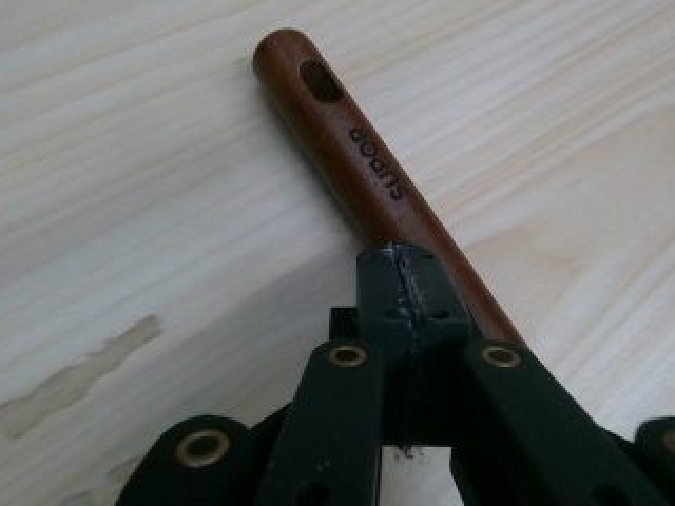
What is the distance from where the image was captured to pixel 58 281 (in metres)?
0.11

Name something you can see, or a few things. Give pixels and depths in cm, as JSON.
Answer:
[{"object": "handle", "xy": [351, 148], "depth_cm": 9.7}]

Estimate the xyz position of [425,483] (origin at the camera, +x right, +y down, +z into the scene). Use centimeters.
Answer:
(1.8, 4.7, 9.3)

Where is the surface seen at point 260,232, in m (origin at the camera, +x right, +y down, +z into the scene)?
(-0.020, -0.005, 0.122)

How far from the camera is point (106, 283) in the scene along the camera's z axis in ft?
0.37

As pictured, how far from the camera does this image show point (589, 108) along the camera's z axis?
14.5 centimetres

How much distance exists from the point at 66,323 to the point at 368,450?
0.09 m

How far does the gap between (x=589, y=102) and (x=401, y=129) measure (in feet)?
0.21

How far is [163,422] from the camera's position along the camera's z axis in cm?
10.6

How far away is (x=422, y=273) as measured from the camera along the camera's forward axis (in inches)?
3.47

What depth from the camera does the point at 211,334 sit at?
11.3 cm

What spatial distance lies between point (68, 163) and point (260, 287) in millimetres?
61

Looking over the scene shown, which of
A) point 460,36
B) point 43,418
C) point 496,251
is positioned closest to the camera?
point 43,418

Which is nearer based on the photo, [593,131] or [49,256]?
[49,256]

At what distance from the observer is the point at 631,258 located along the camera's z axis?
13.1 centimetres

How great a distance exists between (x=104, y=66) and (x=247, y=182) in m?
0.05

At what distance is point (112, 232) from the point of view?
4.64 inches

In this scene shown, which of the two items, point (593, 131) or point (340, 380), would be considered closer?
point (340, 380)
